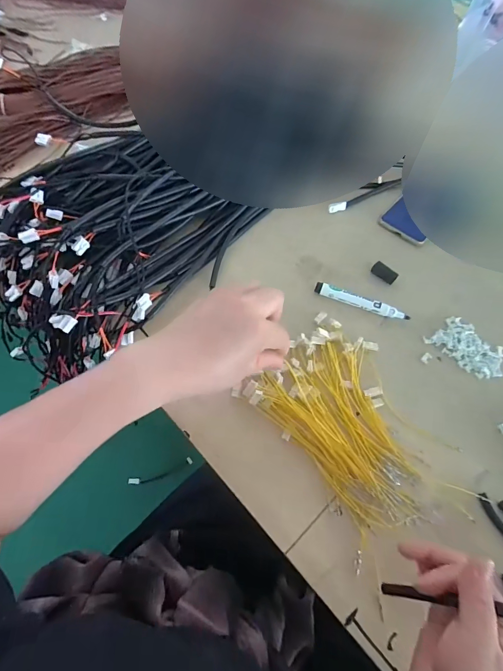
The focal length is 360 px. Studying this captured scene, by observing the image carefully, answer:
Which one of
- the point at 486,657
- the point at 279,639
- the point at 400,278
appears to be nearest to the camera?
the point at 486,657

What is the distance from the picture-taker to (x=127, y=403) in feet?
0.826

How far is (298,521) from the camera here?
0.372 metres

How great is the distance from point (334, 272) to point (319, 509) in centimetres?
29.9

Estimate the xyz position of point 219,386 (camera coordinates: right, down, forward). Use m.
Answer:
(-0.025, 0.039, 0.278)

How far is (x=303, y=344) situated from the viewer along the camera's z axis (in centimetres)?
44.7

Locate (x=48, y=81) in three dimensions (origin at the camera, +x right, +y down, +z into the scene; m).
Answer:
(-0.368, -0.460, 0.622)

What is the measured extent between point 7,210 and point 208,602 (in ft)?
1.664

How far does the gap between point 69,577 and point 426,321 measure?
529 millimetres

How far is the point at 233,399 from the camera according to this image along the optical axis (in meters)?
0.414

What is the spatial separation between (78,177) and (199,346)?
36.3 cm

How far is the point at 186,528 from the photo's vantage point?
51.7 cm

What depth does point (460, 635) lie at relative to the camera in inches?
9.85

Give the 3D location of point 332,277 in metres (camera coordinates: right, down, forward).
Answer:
(0.112, -0.081, 0.503)

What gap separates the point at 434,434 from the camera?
426 millimetres

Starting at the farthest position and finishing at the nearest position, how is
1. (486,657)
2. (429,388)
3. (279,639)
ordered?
(429,388), (279,639), (486,657)

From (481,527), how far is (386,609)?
0.416 ft

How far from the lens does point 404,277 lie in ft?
1.675

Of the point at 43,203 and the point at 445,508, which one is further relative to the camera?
the point at 43,203

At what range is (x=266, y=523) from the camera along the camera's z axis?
37.0cm

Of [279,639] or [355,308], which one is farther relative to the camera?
[355,308]

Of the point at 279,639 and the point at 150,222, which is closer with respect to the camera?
the point at 279,639

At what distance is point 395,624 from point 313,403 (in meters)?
0.204
